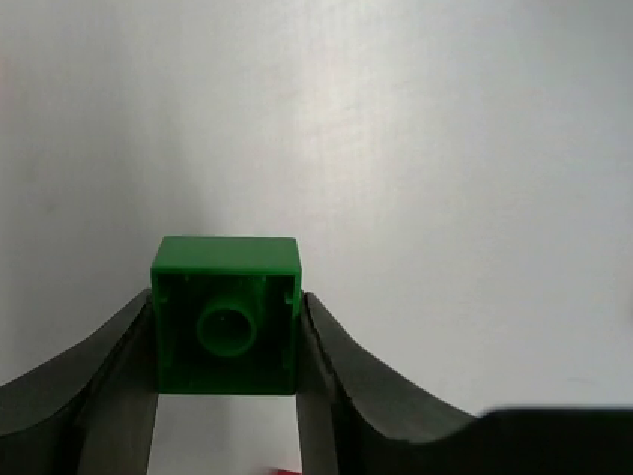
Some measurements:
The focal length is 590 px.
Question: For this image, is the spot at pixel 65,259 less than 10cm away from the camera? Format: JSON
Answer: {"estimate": false}

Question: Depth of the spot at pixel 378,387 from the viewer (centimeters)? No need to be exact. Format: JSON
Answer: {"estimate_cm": 9}

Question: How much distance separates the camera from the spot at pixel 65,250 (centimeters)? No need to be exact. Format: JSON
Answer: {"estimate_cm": 22}

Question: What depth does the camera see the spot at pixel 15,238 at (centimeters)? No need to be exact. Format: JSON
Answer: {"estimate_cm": 22}

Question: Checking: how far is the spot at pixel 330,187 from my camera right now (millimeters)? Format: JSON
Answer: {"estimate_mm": 234}

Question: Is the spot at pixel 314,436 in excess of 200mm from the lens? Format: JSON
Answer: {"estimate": false}

